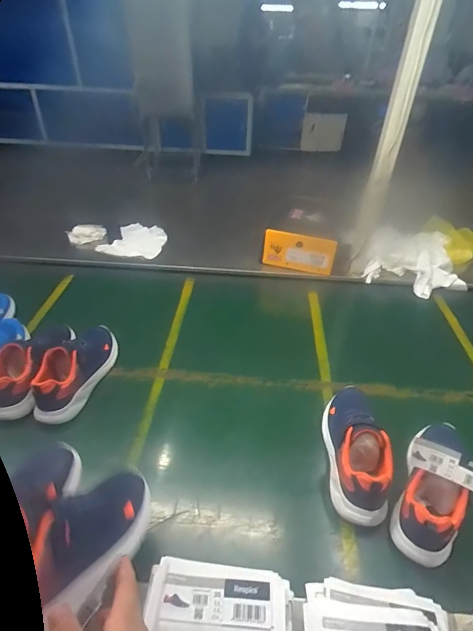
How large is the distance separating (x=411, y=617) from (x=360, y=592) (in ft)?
0.194

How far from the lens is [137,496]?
18.26 inches

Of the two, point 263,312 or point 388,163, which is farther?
point 263,312

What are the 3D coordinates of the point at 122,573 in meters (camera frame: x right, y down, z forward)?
(-0.114, 0.258, 0.368)

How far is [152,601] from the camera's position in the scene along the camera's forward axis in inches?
16.68

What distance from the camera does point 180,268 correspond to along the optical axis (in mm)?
1091

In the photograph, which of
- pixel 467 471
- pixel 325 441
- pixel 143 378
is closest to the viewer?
pixel 467 471

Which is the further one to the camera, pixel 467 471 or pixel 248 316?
pixel 248 316

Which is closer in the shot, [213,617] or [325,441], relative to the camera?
[213,617]

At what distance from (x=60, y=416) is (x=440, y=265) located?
41.31 inches

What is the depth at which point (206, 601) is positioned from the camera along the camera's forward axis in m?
0.425

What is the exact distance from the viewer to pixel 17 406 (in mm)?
681

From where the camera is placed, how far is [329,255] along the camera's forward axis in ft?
3.342

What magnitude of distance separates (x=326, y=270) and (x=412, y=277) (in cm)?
24.0

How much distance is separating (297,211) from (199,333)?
0.500 metres

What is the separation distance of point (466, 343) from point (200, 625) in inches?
31.60

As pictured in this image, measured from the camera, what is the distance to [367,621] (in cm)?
43.4

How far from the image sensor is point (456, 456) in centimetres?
51.8

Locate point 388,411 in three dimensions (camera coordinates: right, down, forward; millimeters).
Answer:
(331, 209, 803)

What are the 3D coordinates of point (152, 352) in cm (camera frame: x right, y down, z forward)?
(-25.6, 11.2, 111.8)

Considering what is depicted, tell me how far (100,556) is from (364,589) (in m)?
0.329

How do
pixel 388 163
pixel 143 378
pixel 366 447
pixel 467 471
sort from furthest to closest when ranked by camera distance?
pixel 388 163 → pixel 143 378 → pixel 366 447 → pixel 467 471

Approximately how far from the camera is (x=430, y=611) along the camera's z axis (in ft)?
1.469
